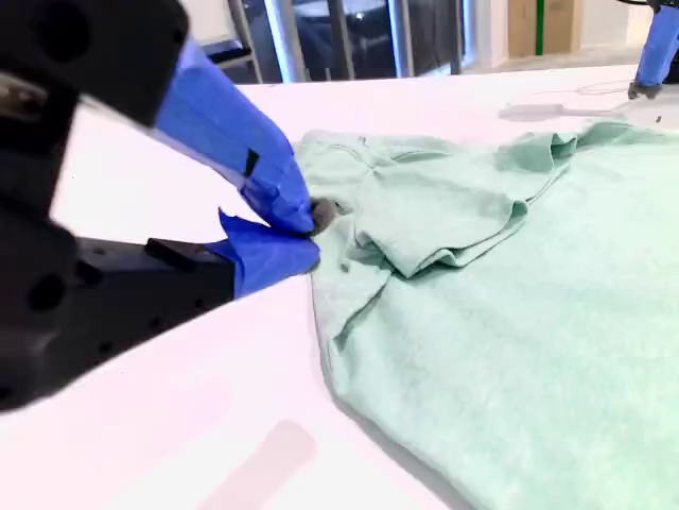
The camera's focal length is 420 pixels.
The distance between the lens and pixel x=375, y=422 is five centimetres.
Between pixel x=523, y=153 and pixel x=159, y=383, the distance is nine centimetres.
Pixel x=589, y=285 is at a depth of six centimetres.
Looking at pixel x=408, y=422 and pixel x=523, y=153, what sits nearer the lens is pixel x=408, y=422.
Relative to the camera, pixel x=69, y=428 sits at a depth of six centimetres.
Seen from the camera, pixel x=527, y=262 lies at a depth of seven centimetres.
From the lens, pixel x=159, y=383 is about seven centimetres away.
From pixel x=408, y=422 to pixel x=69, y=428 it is five centimetres.
